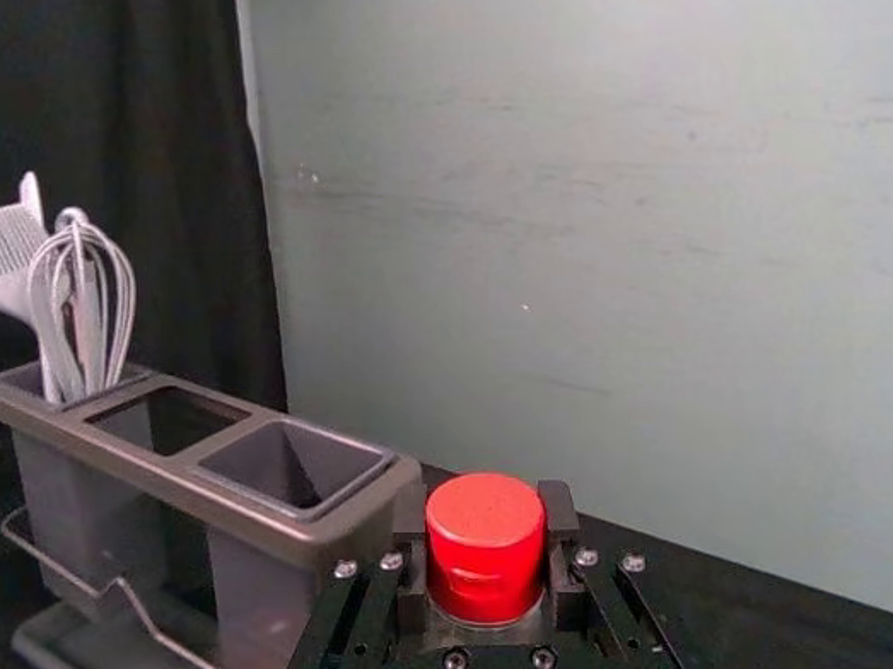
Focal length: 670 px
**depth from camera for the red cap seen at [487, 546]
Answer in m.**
Close to 0.137 m.

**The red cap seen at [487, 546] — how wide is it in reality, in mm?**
Around 25 mm across.

